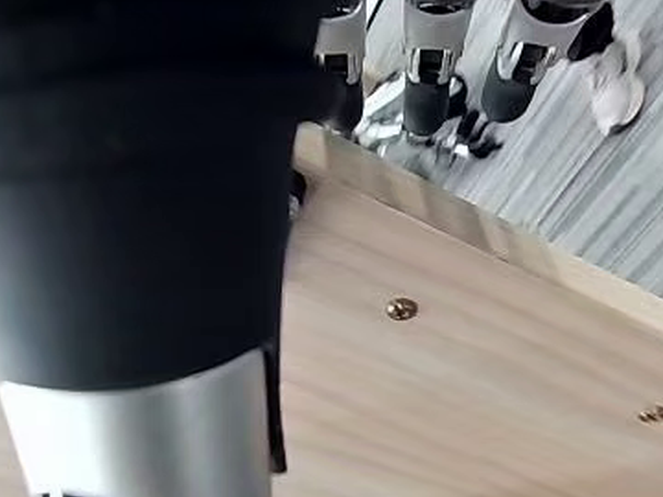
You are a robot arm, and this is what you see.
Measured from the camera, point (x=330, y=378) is 18.8 cm away.
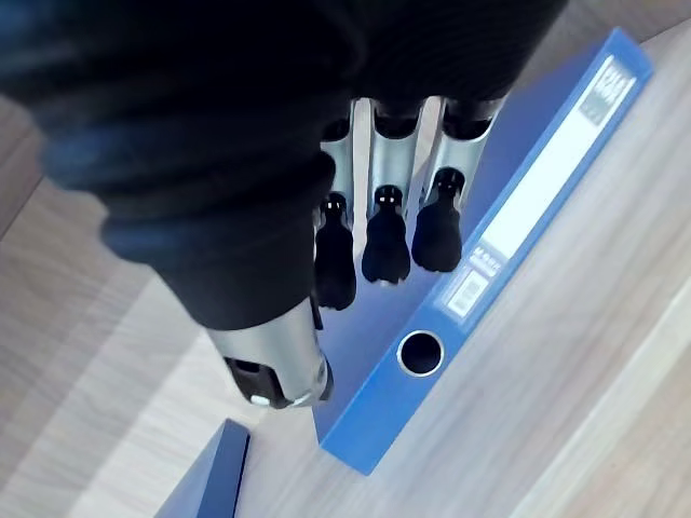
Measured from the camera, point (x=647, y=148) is 17.8 cm away.
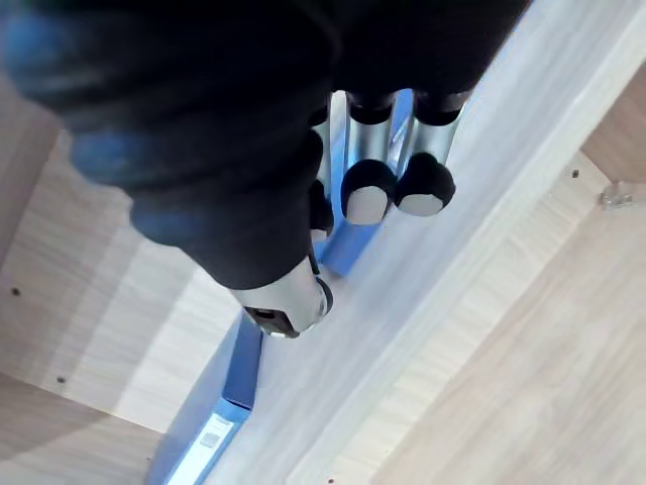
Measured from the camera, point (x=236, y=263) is 7.8 cm away.
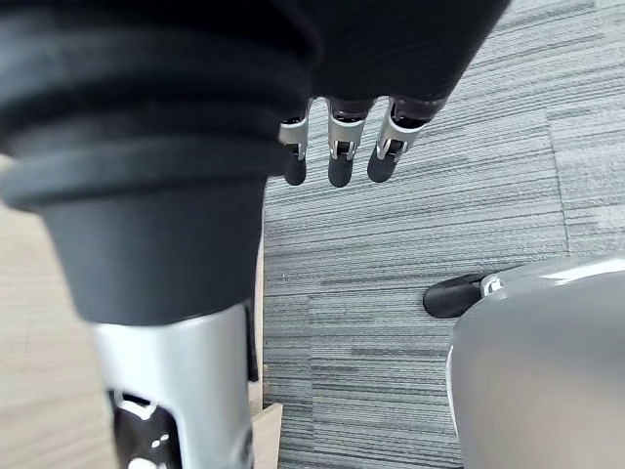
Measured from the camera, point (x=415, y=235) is 58.8 cm away.
